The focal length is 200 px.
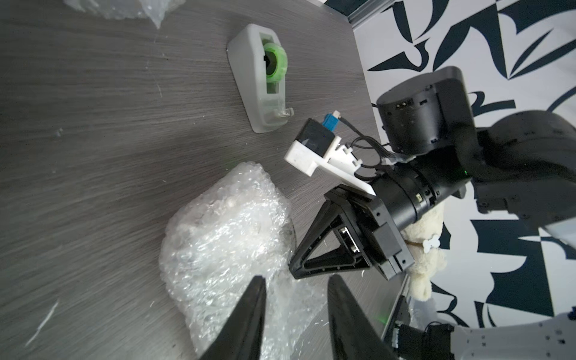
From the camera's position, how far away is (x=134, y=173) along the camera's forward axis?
6.99 inches

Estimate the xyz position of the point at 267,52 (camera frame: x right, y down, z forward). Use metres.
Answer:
(-0.029, -0.142, 0.249)

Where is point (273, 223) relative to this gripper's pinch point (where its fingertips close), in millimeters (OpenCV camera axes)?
(-16, -9, 86)

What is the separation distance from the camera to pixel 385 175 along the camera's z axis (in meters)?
0.20

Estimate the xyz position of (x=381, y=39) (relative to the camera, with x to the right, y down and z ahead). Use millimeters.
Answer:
(266, -373, 594)

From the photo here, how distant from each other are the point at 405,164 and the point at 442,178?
1.32 inches

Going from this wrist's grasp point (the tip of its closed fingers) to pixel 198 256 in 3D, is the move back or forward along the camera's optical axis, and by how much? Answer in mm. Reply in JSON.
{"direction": "forward", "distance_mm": 42}

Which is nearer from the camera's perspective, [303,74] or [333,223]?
[333,223]

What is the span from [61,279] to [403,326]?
59.7cm

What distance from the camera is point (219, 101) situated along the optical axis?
24.9 cm

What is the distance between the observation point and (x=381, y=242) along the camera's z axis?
0.16 meters

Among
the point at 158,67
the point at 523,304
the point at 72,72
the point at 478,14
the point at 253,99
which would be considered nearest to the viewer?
the point at 72,72

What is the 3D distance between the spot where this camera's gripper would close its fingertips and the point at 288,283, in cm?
10.6

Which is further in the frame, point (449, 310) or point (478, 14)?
point (449, 310)

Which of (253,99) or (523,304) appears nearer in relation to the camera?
(253,99)

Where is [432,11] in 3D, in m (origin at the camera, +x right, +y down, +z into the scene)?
(0.359, -0.390, 0.513)

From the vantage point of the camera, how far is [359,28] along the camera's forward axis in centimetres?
61.5

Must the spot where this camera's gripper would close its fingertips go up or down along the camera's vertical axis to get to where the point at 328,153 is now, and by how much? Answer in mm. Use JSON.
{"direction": "up", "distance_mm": 69}

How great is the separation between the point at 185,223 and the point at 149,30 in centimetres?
19.4

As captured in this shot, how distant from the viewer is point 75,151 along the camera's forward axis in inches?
6.05

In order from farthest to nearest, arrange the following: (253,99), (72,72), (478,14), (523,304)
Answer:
(523,304)
(478,14)
(253,99)
(72,72)

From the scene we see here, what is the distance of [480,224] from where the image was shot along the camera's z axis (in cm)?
56.8

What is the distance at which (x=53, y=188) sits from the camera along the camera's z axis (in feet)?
0.47

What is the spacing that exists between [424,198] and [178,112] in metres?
0.26

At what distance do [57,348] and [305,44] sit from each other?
485 millimetres

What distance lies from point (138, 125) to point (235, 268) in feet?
0.49

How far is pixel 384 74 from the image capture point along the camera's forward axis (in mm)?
613
